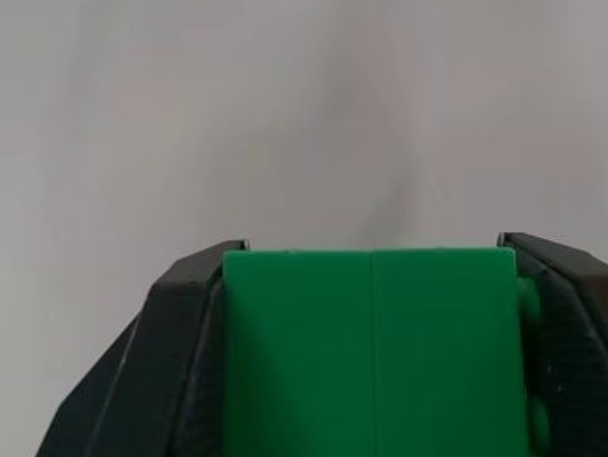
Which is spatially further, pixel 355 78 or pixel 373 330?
pixel 355 78

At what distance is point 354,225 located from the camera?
14.4 cm

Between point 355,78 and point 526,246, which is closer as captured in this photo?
point 526,246

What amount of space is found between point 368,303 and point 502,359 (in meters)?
0.018

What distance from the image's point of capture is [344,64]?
0.506 feet

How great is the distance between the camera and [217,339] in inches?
3.05

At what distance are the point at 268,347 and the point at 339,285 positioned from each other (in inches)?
0.48

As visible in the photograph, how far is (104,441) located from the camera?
6.2 centimetres

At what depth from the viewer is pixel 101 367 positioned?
6.9 centimetres

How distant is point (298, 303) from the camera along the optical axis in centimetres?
8.2

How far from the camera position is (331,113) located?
151 millimetres

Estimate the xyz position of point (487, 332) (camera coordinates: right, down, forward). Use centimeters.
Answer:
(2.3, 1.3, 7.9)

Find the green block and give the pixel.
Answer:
(374,376)

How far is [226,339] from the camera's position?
0.269 feet

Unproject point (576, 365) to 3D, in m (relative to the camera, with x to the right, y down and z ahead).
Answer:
(0.031, 0.015, 0.069)

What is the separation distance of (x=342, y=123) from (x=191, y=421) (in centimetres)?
9.9

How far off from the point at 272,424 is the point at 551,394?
0.035 meters
